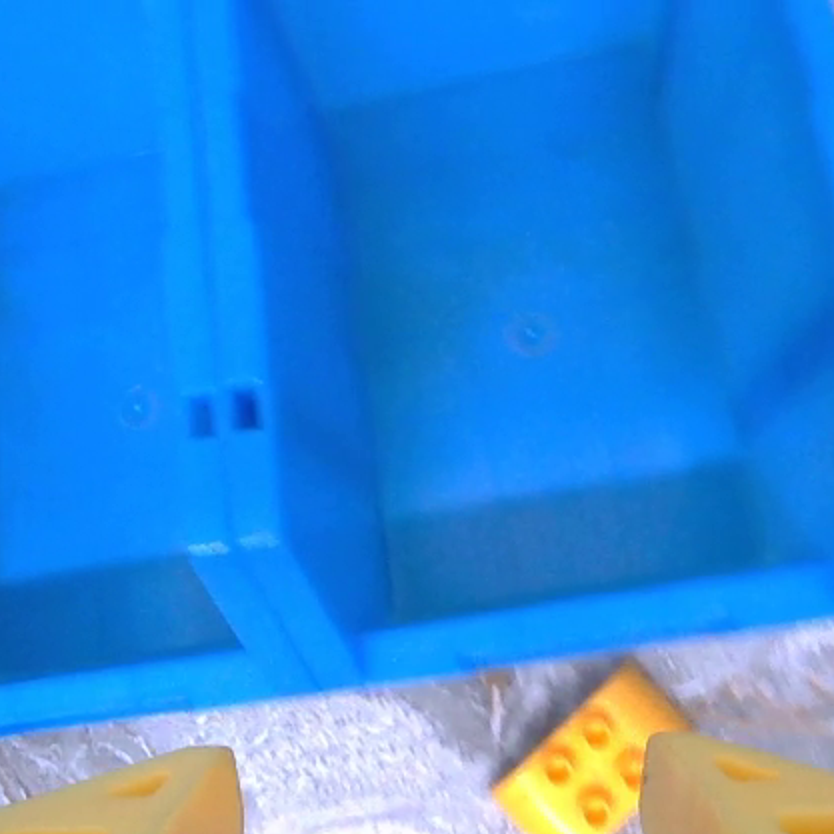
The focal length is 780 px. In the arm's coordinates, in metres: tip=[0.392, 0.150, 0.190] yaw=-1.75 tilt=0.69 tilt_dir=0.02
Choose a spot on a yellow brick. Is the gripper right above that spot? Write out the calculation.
Yellow brick: at (589, 771)
Going straight down, the gripper lands at: (523, 703)
Error right in the picture: about 0.021 m
Error up in the picture: about -0.020 m
Picture right, in the arm's axes = (cos(yaw), sin(yaw)) = (cos(-1.75), sin(-1.75)) = (-0.178, -0.984)
Picture up, in the arm's axes = (-sin(yaw), cos(yaw)) = (0.984, -0.178)
Move = error right * picture right + error up * picture up = 0.021 * (-0.178, -0.984) + (-0.020) * (0.984, -0.178) = (-0.023, -0.017) m
Target = tip + move = (0.392, 0.150) + (-0.023, -0.017) = (0.369, 0.133) m
Length of the move = sqrt((-0.023)^2 + (-0.017)^2) = 0.029 m
Lined up (within 0.02 m)? 0.029 >= 0.02, so no
